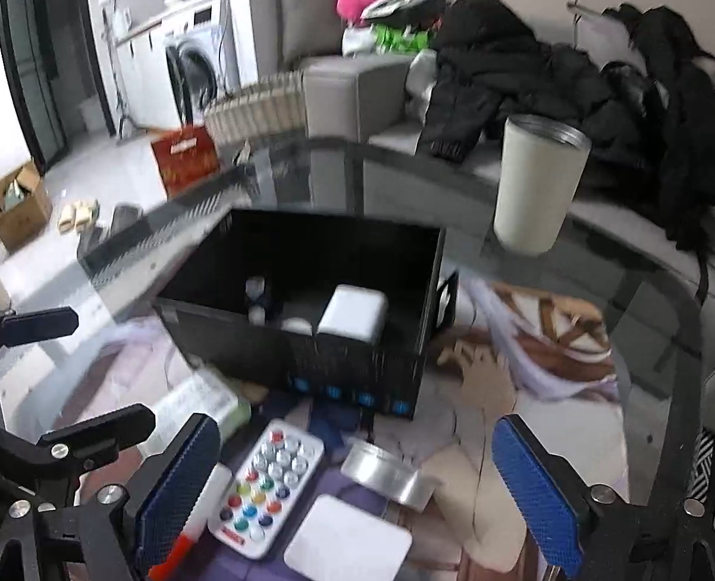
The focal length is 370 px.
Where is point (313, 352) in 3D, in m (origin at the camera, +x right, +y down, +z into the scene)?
(-0.024, 0.034, 0.197)

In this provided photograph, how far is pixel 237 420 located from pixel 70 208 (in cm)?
194.9

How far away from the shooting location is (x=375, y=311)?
0.844 ft

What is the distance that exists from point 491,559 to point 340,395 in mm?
140

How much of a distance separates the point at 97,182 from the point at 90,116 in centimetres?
166.3

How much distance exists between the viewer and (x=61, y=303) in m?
0.37

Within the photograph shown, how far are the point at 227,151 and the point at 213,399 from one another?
3.797ft

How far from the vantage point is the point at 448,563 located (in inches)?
6.13

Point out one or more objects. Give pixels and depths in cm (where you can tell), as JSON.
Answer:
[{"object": "round metal tin", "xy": [386, 474], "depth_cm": 15.4}, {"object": "black box", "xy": [302, 296], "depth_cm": 30.3}, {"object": "cream tumbler", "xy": [538, 183], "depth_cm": 29.2}, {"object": "white cube", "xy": [356, 312], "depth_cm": 25.7}, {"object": "pale green case", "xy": [201, 406]}, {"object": "orange cap", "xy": [189, 528]}]

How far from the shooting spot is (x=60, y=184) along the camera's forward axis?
1891 mm

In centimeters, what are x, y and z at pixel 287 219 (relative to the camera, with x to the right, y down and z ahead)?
(-5.6, -5.7, 28.3)

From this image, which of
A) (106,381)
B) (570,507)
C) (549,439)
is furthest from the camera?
(106,381)

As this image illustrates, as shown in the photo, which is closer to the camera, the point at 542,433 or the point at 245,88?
the point at 542,433

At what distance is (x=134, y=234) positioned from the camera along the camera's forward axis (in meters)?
0.44

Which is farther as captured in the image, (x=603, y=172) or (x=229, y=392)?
(x=603, y=172)

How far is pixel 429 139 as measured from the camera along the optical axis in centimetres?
72.9

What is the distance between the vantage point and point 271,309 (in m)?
0.29

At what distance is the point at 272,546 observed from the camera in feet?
0.54
